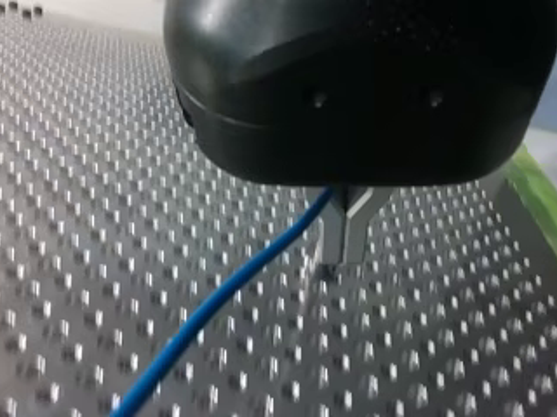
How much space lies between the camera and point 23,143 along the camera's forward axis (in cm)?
33.9

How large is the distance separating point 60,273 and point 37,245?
0.084ft

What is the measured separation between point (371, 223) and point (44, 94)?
0.892ft

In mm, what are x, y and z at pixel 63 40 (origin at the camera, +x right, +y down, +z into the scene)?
(-220, -172, 563)

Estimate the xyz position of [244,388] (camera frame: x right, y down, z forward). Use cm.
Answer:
(-1.2, 6.6, 19.2)

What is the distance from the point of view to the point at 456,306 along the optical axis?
26.4cm

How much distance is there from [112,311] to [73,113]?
22.9 centimetres

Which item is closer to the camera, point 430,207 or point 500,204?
point 430,207

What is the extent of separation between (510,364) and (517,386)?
0.01 m

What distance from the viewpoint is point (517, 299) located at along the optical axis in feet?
0.92

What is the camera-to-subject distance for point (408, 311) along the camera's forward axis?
252 mm

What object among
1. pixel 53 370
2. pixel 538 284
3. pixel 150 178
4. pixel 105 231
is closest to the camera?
pixel 53 370

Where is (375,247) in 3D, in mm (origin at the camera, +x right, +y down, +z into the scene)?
(56, 23, 302)

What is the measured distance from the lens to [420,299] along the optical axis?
26.3cm

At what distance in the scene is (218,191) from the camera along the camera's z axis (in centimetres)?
33.0

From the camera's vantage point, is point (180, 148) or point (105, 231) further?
point (180, 148)

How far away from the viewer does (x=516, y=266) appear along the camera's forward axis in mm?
314

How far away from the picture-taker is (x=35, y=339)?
196mm

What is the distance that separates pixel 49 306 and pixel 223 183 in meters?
0.15

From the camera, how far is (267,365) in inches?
8.05

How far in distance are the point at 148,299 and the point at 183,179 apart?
4.80 inches

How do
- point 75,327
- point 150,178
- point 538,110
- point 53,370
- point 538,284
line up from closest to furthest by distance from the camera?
point 53,370 < point 75,327 < point 538,284 < point 150,178 < point 538,110

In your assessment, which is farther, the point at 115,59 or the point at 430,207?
the point at 115,59
